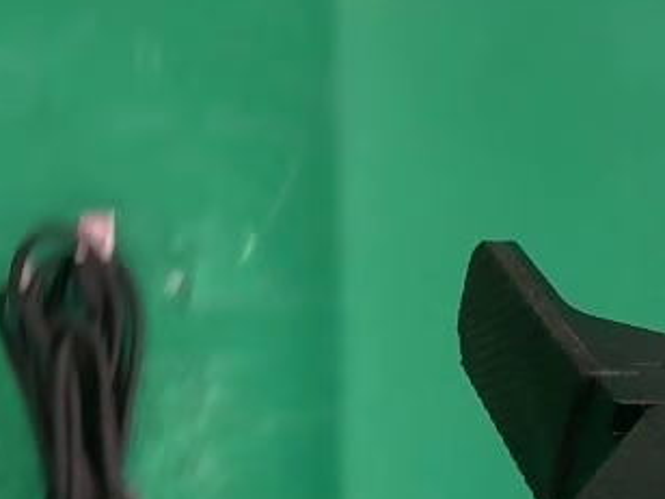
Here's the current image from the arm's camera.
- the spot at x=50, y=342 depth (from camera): 11.7 in
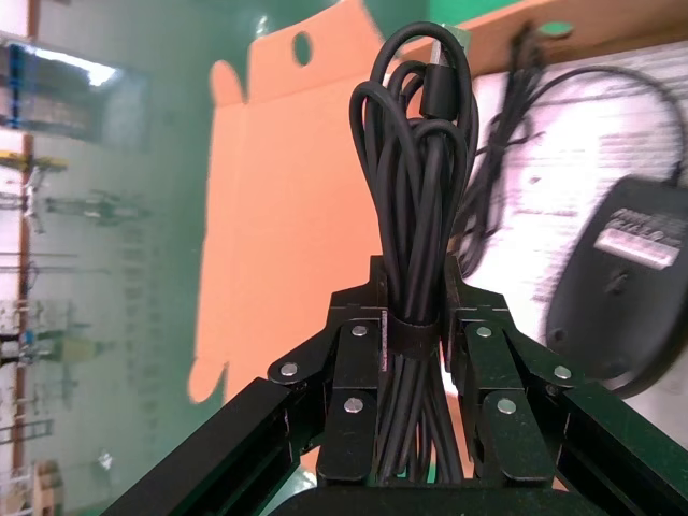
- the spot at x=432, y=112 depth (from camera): 5.4 in
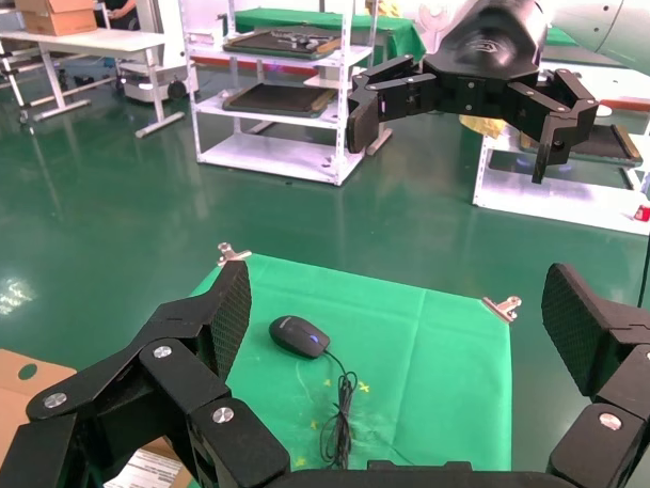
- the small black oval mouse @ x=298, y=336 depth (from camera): 29.3 in
